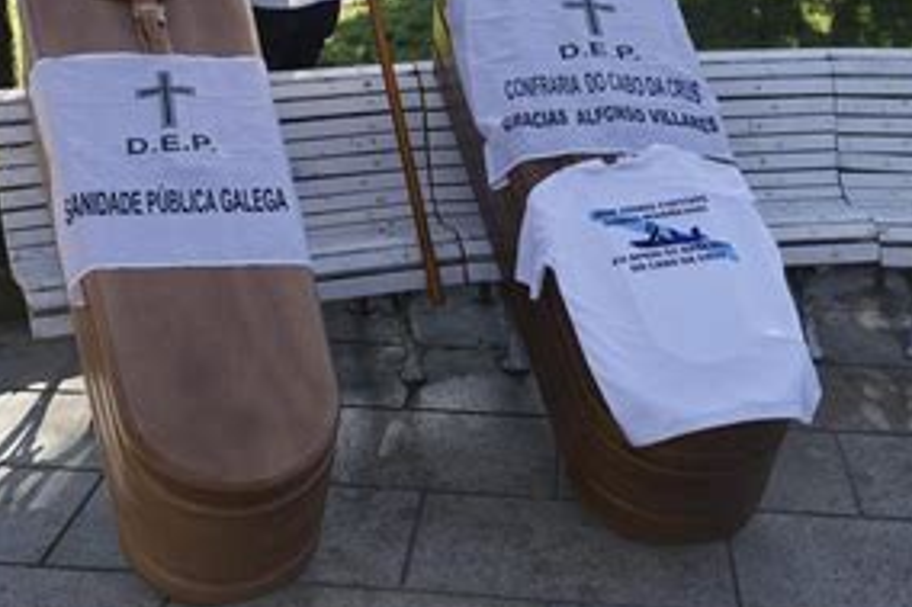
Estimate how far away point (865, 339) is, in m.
4.750
